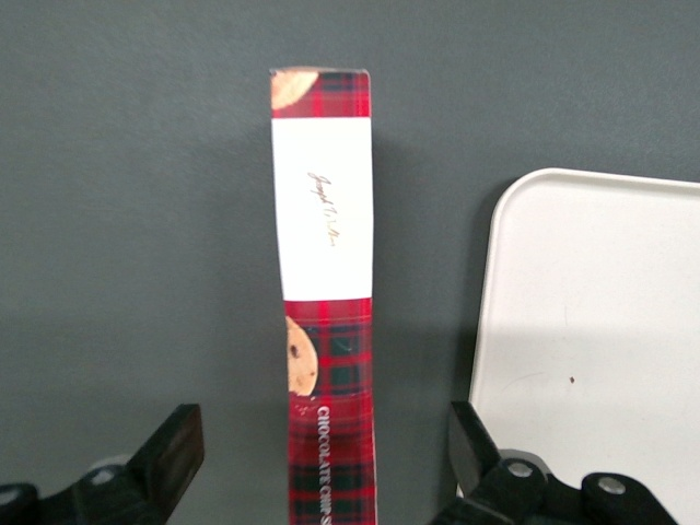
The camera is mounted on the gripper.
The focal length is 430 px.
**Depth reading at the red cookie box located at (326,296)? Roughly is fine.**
Depth: 17 centimeters.

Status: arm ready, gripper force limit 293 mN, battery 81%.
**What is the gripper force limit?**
The gripper force limit is 293 mN.

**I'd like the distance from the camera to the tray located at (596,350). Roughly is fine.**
Its depth is about 27 centimeters.

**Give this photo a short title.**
Tartan cookie box beside a white tray

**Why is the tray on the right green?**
It's white, not green.

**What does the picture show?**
A long red tartan box with cookie pictures lies on a dark grey surface beside a white tray, with black gripper fingers at the bottom edge.

